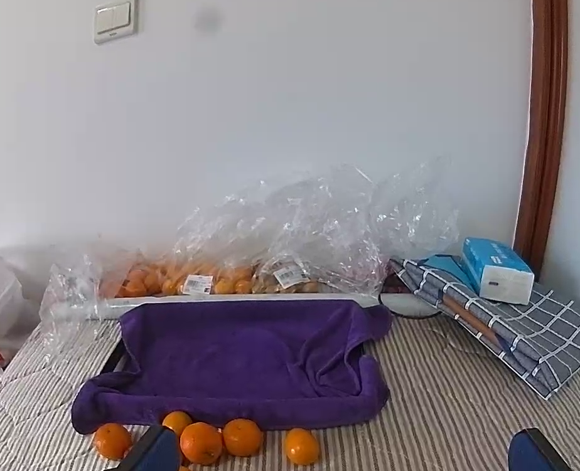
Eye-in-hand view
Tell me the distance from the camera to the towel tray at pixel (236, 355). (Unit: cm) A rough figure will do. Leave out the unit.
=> 49
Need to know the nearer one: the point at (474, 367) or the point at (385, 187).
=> point at (474, 367)
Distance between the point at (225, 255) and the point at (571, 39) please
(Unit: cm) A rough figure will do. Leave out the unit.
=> 77
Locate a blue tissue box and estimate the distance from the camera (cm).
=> (497, 270), 51 cm
